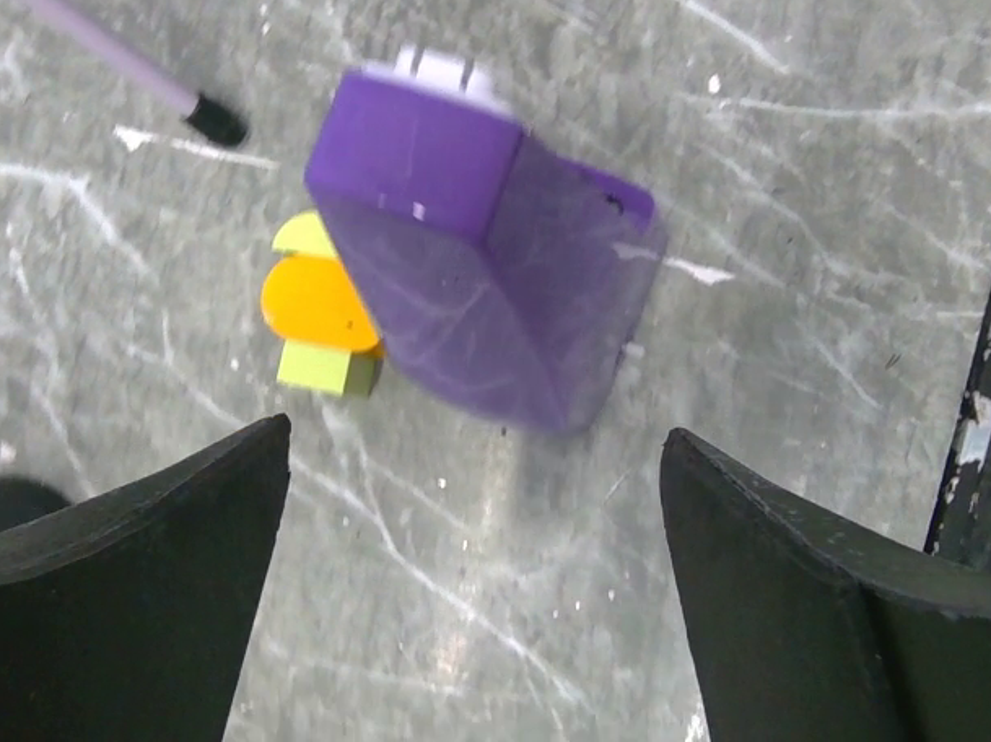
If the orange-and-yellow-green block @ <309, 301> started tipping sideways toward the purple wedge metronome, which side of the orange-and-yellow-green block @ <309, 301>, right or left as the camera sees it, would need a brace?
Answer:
right
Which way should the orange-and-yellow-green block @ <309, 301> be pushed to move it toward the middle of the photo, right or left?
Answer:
right
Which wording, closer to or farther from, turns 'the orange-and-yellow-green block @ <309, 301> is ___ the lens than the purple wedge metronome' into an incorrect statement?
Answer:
closer to
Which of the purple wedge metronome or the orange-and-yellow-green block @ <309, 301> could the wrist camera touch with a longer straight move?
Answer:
the orange-and-yellow-green block
